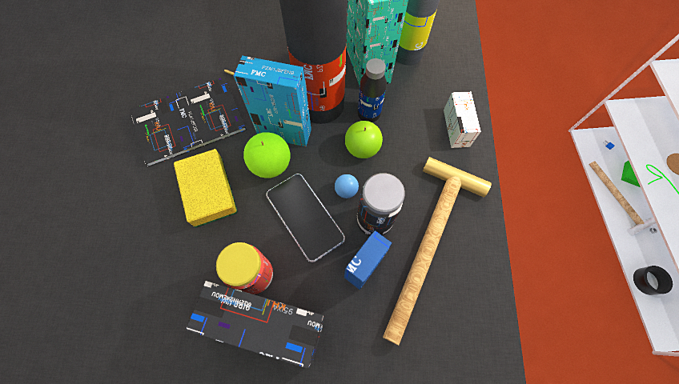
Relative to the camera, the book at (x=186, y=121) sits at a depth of 642 mm.
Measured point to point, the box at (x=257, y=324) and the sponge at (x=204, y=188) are 242 mm apart.
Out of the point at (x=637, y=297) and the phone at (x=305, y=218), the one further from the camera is the point at (x=637, y=297).
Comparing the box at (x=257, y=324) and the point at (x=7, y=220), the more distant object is the point at (x=7, y=220).
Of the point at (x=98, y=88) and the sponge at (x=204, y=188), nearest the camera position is the sponge at (x=204, y=188).
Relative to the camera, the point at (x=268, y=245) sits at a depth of 570 mm.
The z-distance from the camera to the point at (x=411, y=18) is 605 mm.
